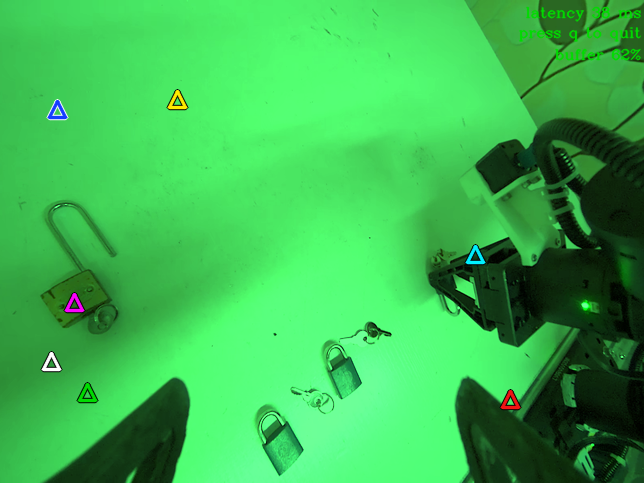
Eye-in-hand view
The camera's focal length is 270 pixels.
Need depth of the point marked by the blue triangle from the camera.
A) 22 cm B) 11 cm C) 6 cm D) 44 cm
A) 22 cm

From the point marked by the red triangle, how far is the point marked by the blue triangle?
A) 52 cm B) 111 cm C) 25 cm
A) 52 cm

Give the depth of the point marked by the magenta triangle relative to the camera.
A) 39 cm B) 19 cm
B) 19 cm

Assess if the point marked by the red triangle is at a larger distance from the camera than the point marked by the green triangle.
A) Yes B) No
A) Yes

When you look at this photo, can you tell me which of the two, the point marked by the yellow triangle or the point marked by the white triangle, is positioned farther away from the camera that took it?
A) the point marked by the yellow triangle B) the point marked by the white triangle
A) the point marked by the yellow triangle

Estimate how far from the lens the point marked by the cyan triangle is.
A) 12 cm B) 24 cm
B) 24 cm

